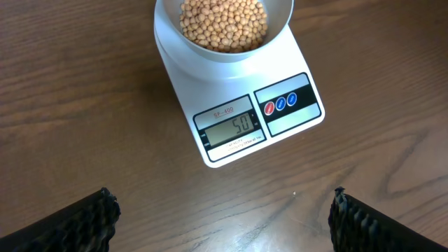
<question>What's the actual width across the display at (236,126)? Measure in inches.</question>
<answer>Approximately 0.8 in.</answer>
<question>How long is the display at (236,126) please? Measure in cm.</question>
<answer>Approximately 5.1 cm.</answer>
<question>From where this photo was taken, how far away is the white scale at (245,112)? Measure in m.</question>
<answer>Approximately 0.252 m.</answer>
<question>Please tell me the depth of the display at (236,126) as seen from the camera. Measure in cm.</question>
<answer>Approximately 25.1 cm.</answer>
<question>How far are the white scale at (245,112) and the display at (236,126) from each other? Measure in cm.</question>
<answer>Approximately 1.8 cm.</answer>
